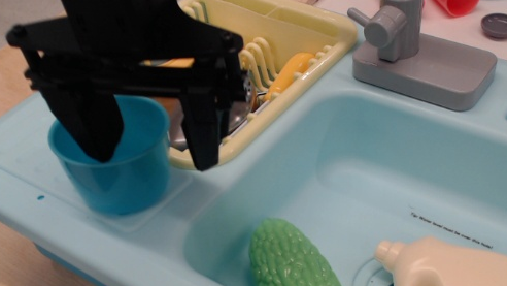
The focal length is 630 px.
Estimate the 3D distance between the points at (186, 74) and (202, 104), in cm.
1.8
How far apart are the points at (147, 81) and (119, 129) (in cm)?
5.8
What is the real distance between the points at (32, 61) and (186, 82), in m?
0.070
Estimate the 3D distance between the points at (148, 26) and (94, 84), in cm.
4.3
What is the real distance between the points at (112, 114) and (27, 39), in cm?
5.7
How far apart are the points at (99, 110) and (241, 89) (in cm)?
7.7
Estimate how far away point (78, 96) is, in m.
0.274
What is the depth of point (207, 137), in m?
0.279
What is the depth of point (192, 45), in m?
0.254
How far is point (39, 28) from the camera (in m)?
0.268
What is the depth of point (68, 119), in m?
0.282
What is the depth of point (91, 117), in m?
0.289
